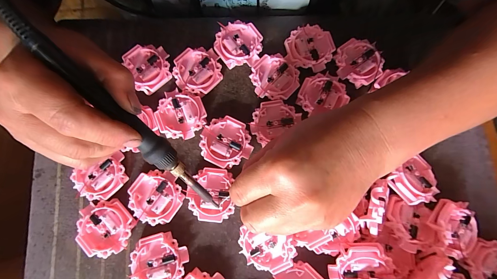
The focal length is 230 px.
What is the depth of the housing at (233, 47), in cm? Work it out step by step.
Edges: (213, 44), (262, 44)
Physical size ≈ 5.5 cm
Size in the image = 262 - 213 = 49 px
Distance from the camera = focal length × physical size / size in the image = 230 × 5.5 / 49 = 25.8 cm
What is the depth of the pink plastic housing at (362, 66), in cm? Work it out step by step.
Edges: (335, 61), (384, 61)
Physical size ≈ 5.5 cm
Size in the image = 384 - 335 = 49 px
Distance from the camera = focal length × physical size / size in the image = 230 × 5.5 / 49 = 25.8 cm
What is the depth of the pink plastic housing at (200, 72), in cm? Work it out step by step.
Edges: (172, 74), (222, 74)
Physical size ≈ 5.6 cm
Size in the image = 222 - 172 = 50 px
Distance from the camera = focal length × physical size / size in the image = 230 × 5.6 / 50 = 25.8 cm
